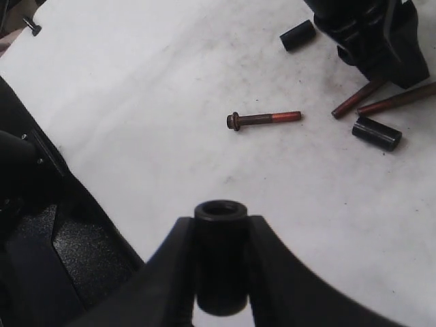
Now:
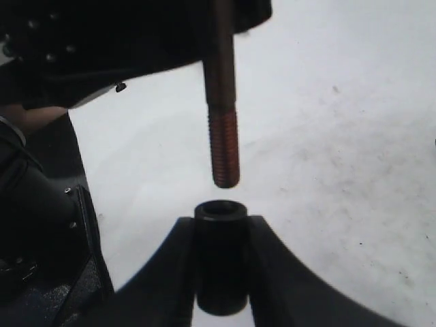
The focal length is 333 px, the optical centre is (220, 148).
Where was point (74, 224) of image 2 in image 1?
[41, 160]
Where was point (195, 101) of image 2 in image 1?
[109, 22]
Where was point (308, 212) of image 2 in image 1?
[220, 90]
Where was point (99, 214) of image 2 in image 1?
[58, 146]
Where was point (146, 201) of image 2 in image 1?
[93, 123]
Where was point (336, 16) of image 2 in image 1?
out of view
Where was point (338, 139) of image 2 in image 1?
[234, 23]
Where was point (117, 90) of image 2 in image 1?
[32, 32]
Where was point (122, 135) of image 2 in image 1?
[53, 74]
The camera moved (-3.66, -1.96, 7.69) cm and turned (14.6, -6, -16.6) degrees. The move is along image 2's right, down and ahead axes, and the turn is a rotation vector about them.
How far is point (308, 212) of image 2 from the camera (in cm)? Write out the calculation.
In image 1: (220, 90)
Lens distortion: small
With the camera's turn undone = (220, 90) rotated by (-14.6, 6, 16.6) degrees = (259, 182)
Disparity in x = 259 - 308 = -49 px
Pixels from centre = 259 - 220 = 39 px
Depth = (focal length * move right - pixels from centre * move ahead) / disparity = (333 * (-3.66) - 39 * 7.69) / (-49) = (-1218.78 - 299.91) / (-49) = -1518.69 / (-49) = 31.0 cm
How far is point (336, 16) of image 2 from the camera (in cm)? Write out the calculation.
In image 1: out of view, so can't triangulate
Estimated depth: about 53.2 cm
